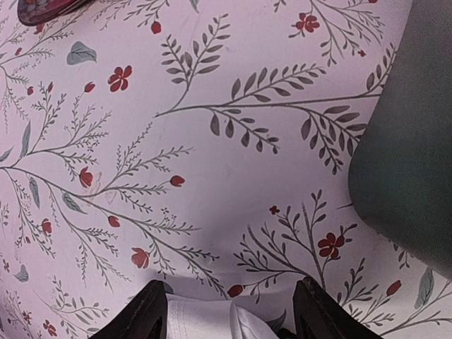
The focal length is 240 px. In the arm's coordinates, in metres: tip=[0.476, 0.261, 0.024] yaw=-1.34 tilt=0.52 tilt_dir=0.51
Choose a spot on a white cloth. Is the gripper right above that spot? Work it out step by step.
White cloth: pixel (193, 319)
Spot straight below the gripper: (234, 278)
Gap right in the image ≈ -0.017 m
Gap up in the image ≈ -0.017 m
Image right, in the arm's axes = (cos(yaw), sin(yaw)) = (cos(-1.34), sin(-1.34)) = (0.229, -0.973)
Image up, in the arm's axes = (-sin(yaw), cos(yaw)) = (0.973, 0.229)
Move = gap right × image right + gap up × image up = -0.017 × (0.229, -0.973) + (-0.017) × (0.973, 0.229) = (-0.020, 0.013) m
Goal = tip + move = (0.476, 0.261) + (-0.020, 0.013) = (0.456, 0.274) m
Distance to move = √((-0.020)² + 0.013²) = 0.024 m
Lined up (within 0.02 m)? 0.024 ≥ 0.02, so no
